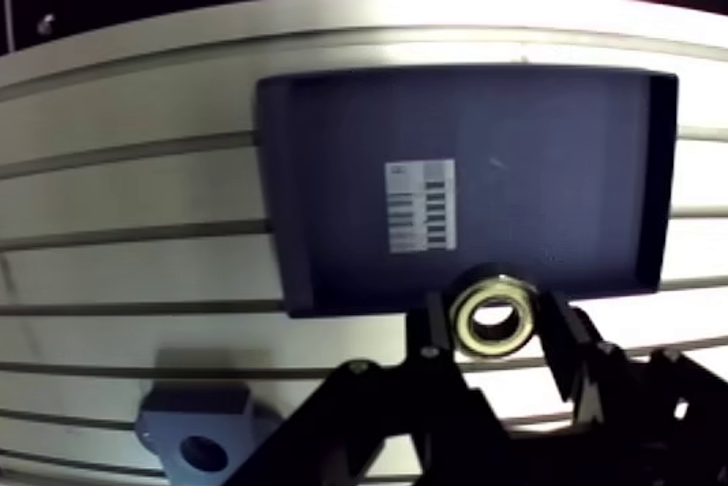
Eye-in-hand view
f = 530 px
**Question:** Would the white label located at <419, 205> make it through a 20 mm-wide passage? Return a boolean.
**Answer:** false

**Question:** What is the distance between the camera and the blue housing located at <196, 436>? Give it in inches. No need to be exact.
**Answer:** It's 13 in away.

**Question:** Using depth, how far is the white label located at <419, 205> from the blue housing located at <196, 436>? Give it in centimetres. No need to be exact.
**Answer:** Around 21 cm.

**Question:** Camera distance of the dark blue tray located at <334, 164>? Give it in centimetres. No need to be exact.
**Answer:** 27 cm from the camera.

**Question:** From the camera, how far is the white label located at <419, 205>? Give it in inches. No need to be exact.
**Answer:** 11 in from the camera.

